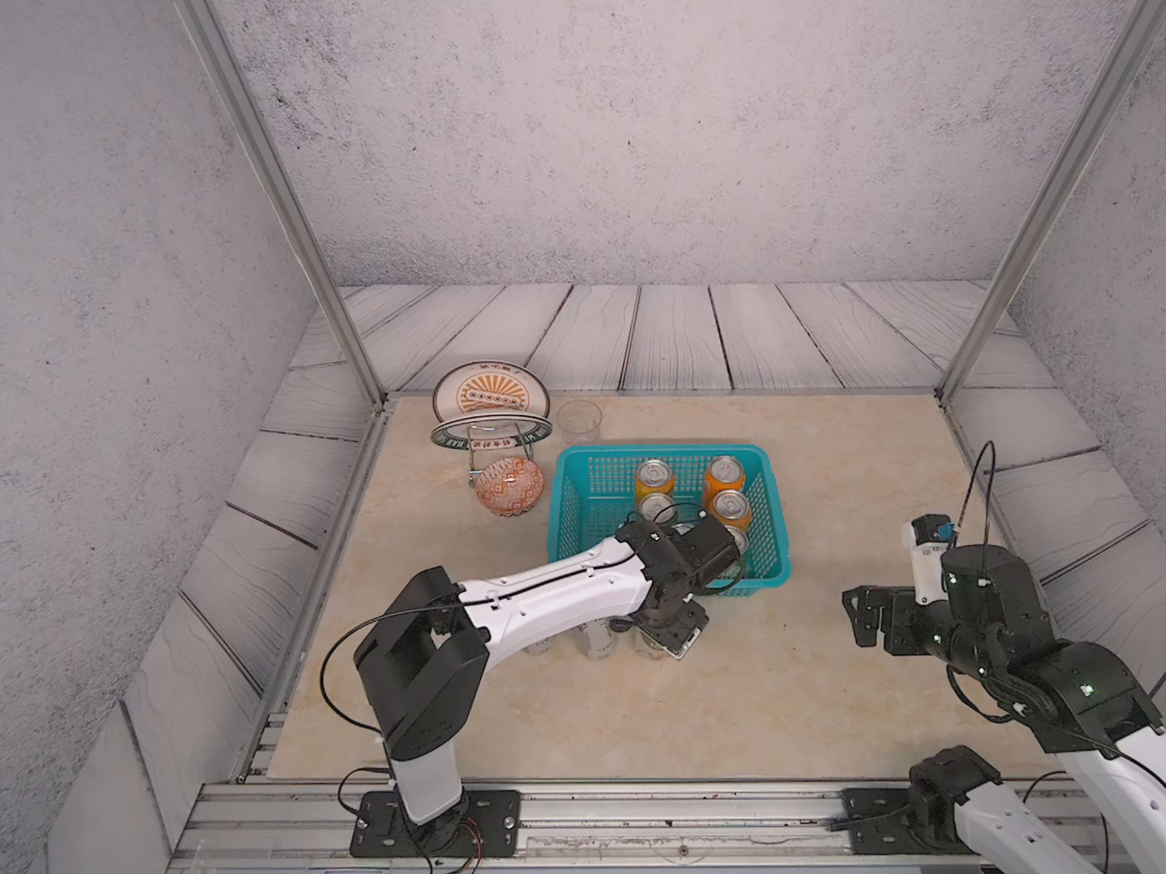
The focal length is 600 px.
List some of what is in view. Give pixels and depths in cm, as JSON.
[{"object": "clear drinking glass", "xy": [580, 420], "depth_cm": 113.5}, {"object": "green rimmed flat plate", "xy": [481, 431], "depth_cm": 100.9}, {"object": "orange patterned bowl", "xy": [509, 487], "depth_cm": 107.5}, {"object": "upright plate with sunburst", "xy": [478, 386], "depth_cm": 103.1}, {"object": "metal wire plate rack", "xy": [469, 437], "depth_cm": 102.1}]
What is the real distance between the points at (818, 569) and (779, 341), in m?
0.44
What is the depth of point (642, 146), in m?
0.90
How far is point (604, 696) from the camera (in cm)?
85.7
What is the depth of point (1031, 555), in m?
1.03
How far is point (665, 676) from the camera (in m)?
0.87
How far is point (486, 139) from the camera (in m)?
0.89
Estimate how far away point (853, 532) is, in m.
1.03
